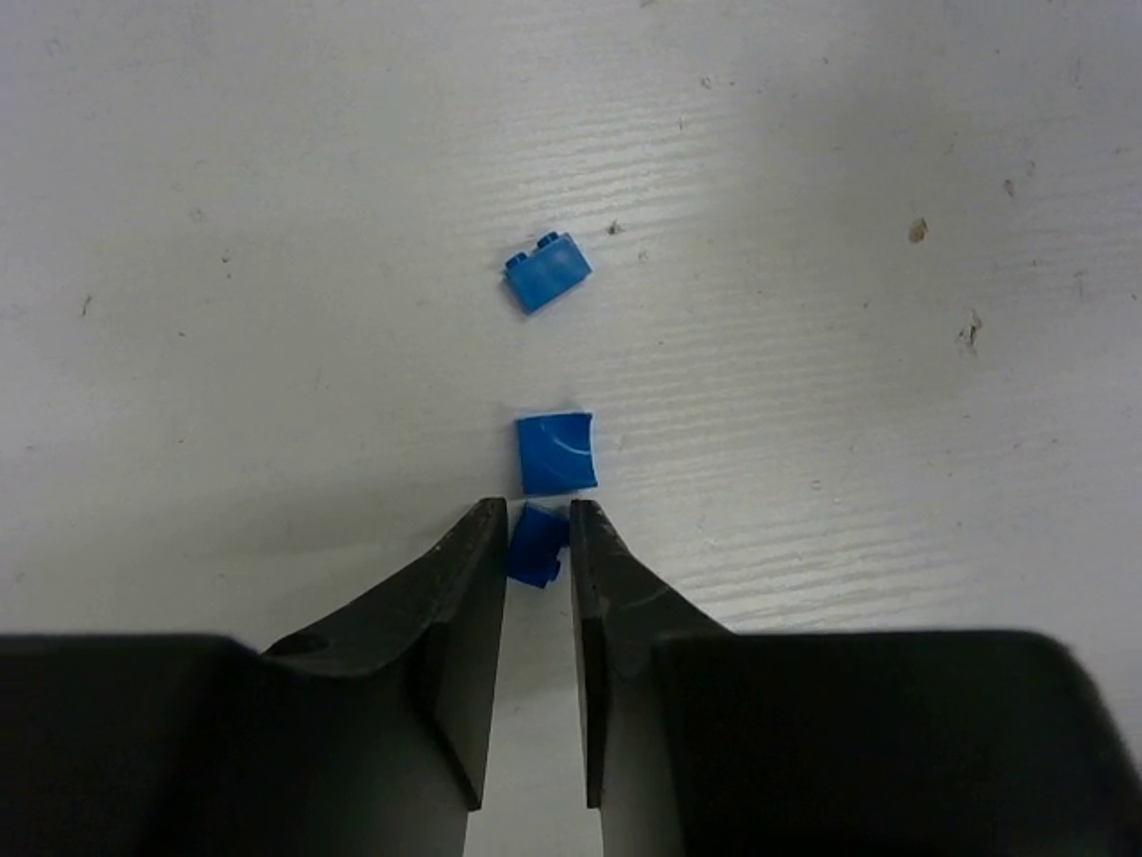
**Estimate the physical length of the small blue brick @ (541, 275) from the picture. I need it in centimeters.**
1.6 cm

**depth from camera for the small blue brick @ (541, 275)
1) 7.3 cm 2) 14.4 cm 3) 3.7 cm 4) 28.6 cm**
2)

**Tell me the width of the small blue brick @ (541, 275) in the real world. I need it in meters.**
0.010 m

